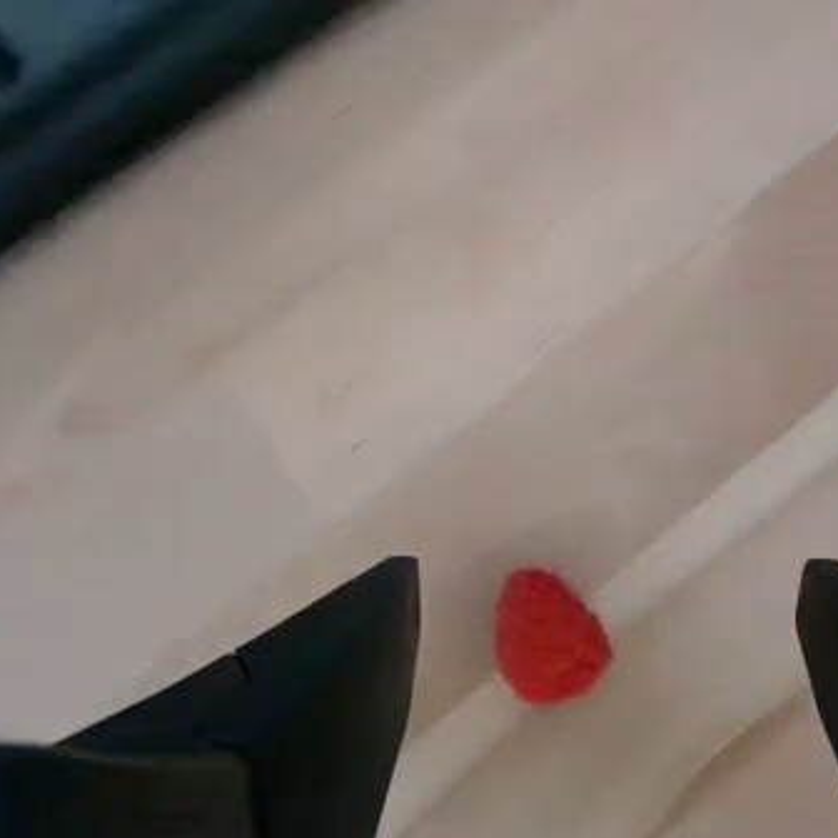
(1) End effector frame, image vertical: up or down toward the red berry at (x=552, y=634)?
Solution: down
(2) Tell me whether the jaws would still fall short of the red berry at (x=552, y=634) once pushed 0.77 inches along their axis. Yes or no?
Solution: yes
